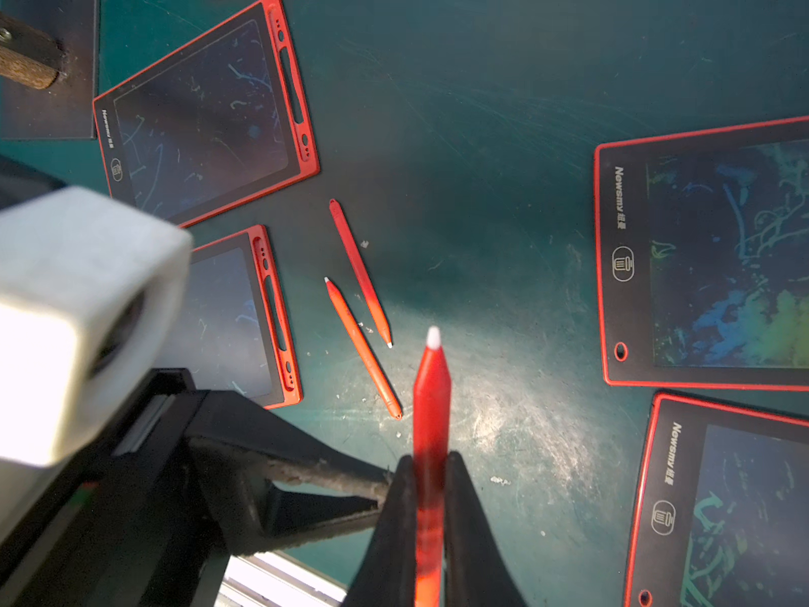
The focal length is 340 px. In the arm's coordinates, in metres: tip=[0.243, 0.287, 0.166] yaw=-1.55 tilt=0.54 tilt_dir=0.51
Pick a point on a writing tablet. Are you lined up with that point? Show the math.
Writing tablet: at (771, 504)
Where the gripper would land: (425, 478)
Offset right in the image ≈ 0.170 m
Offset up in the image ≈ -0.070 m
Image right, in the arm's axes = (cos(yaw), sin(yaw)) = (cos(-1.55), sin(-1.55)) = (0.021, -1.000)
Image up, in the arm's axes = (-sin(yaw), cos(yaw)) = (1.000, 0.021)
Move = offset right × image right + offset up × image up = 0.170 × (0.021, -1.000) + (-0.070) × (1.000, 0.021) = (-0.066, -0.171) m
New position = tip + move = (0.243, 0.287) + (-0.066, -0.171) = (0.177, 0.116) m
Length of the move = √((-0.066)² + (-0.171)²) = 0.183 m
Lined up (within 0.02 m)? 0.183 ≥ 0.02, so no
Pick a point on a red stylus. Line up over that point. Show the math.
Red stylus: at (434, 384)
Where the gripper would land: (425, 478)
Offset right in the image ≈ 0.005 m
Offset up in the image ≈ 0.027 m
Image right, in the arm's axes = (cos(yaw), sin(yaw)) = (cos(-1.55), sin(-1.55)) = (0.021, -1.000)
Image up, in the arm's axes = (-sin(yaw), cos(yaw)) = (1.000, 0.021)
Move = offset right × image right + offset up × image up = 0.005 × (0.021, -1.000) + 0.027 × (1.000, 0.021) = (0.027, -0.004) m
New position = tip + move = (0.243, 0.287) + (0.027, -0.004) = (0.270, 0.283) m
Length of the move = √(0.027² + (-0.004)²) = 0.027 m
Lined up before moving (within 0.02 m)? 0.027 ≥ 0.02, so no
